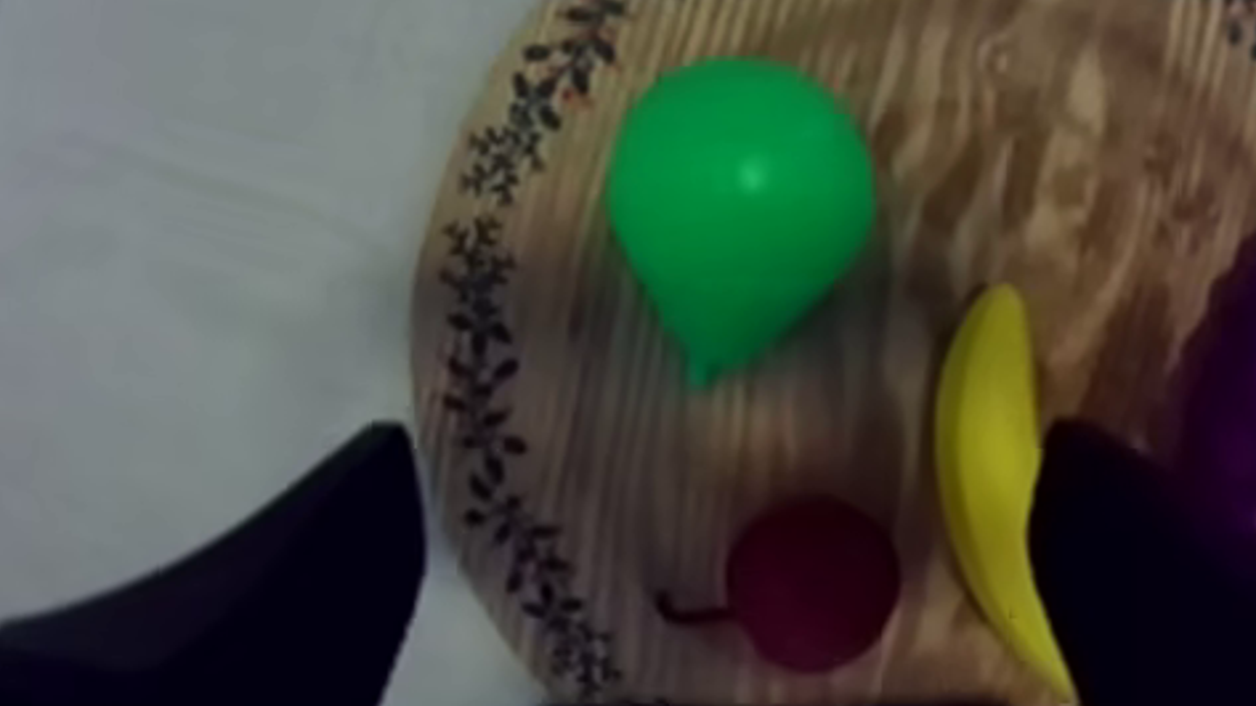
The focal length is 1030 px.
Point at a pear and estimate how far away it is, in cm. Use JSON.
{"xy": [739, 195], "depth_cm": 24.6}
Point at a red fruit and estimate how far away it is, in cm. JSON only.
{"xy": [811, 582], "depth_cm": 26.9}
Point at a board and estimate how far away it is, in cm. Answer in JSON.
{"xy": [1071, 59], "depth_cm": 29.2}
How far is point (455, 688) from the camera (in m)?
0.334
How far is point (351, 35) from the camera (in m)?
0.322
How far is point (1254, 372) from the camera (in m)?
0.249
